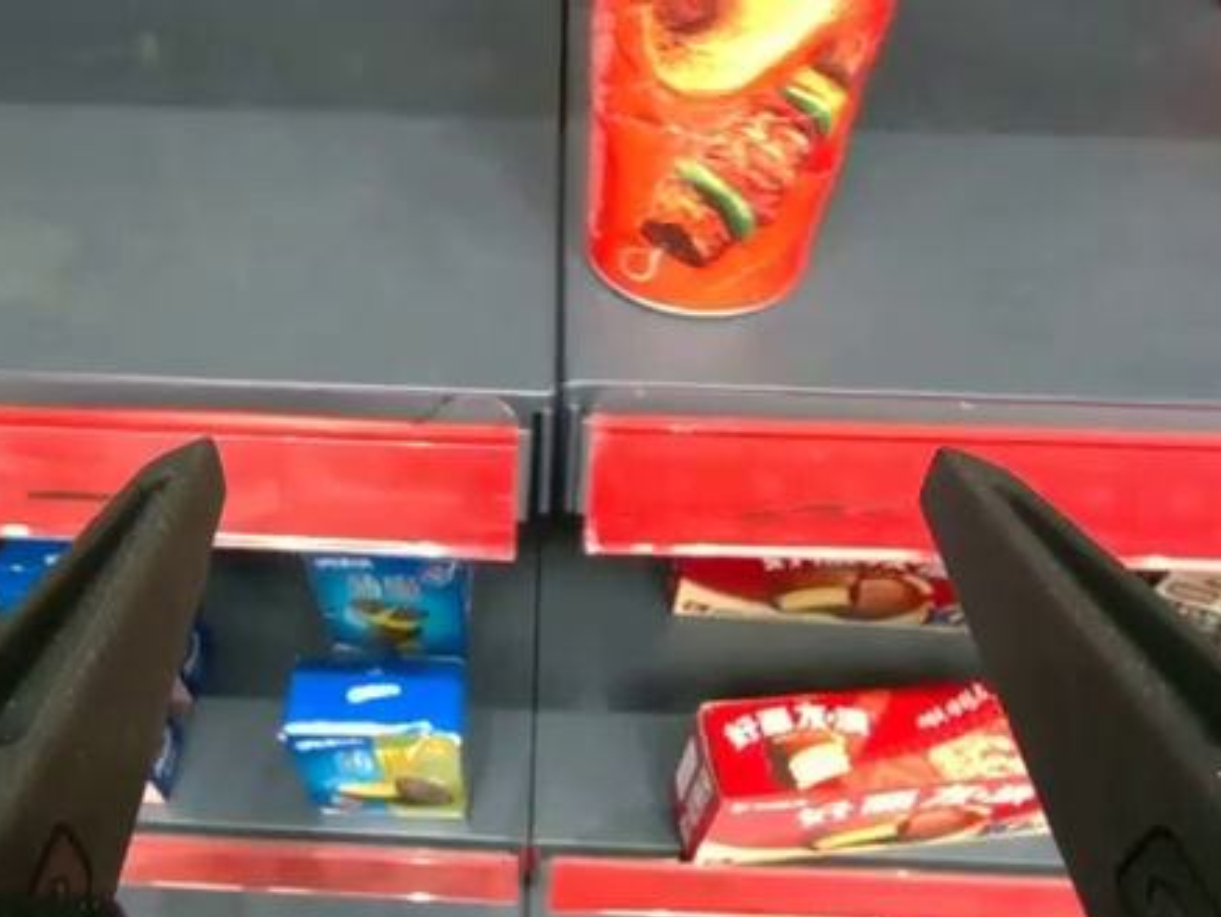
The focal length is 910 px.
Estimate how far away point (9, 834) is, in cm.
7.0
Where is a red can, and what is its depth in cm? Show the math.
Position in the image: (726, 140)
Edge pixels: (592, 158), (843, 158)
Span in the image = 843 - 592 = 251 px
Actual span ≈ 6.5 cm
Distance = focal length * actual span / span in the image = 910 * 6.5 / 251 = 23.6 cm
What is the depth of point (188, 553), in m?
0.11
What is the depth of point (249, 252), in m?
0.29
